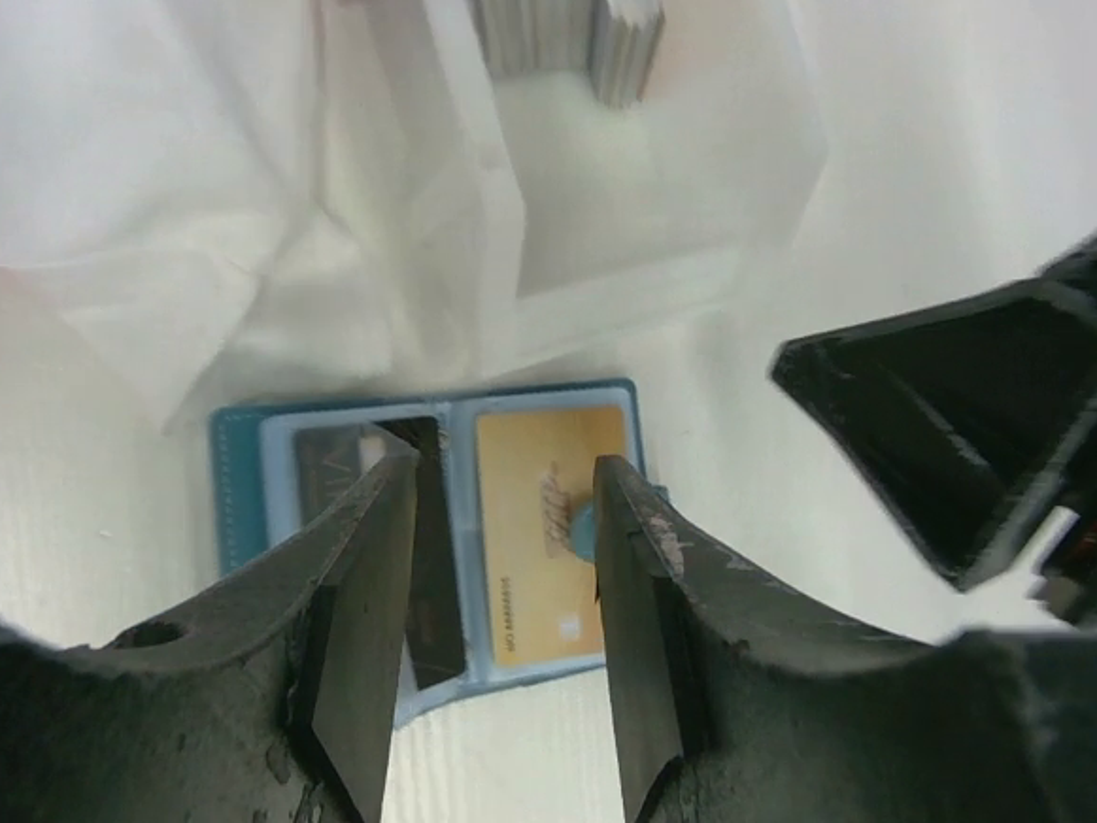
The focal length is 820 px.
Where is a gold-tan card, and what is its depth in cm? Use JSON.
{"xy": [542, 446], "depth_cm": 28.3}
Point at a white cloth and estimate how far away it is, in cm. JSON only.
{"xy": [36, 76], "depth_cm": 19.0}
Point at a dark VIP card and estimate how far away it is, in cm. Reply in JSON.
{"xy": [337, 450], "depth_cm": 24.4}
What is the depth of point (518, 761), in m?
0.282
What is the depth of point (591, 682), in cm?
29.5
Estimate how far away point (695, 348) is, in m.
0.325
